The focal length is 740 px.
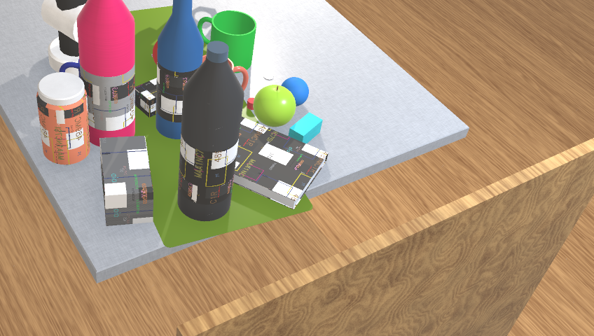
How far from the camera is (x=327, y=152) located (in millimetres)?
1359

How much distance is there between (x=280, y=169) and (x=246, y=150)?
0.236 ft

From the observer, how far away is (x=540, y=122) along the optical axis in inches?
107.67

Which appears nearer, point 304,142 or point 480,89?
point 304,142

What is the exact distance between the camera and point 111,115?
123.3cm

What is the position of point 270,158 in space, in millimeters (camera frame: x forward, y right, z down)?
(1291, -47, -17)

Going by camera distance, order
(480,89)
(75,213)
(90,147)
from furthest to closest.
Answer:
1. (480,89)
2. (90,147)
3. (75,213)

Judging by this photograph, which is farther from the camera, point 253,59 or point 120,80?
point 253,59

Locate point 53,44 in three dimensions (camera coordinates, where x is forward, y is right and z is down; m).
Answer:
(1.413, -0.467, -0.237)

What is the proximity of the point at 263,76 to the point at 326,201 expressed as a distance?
846 mm

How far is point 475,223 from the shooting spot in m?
1.06

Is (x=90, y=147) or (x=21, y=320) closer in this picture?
(x=90, y=147)

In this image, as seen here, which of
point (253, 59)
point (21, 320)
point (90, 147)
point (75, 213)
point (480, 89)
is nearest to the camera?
point (75, 213)

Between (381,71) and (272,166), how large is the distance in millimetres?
421

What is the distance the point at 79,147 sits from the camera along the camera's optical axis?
4.001ft

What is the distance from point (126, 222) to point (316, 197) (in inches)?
45.87

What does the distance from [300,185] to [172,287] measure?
83.2cm

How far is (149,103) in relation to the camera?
1.33 m

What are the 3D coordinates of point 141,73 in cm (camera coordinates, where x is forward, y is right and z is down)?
(144.5, -30.6, -18.6)

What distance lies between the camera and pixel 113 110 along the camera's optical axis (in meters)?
1.23

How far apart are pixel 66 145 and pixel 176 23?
26.9 cm

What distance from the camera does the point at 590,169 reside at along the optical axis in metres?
1.19

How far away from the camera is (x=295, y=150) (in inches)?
51.80
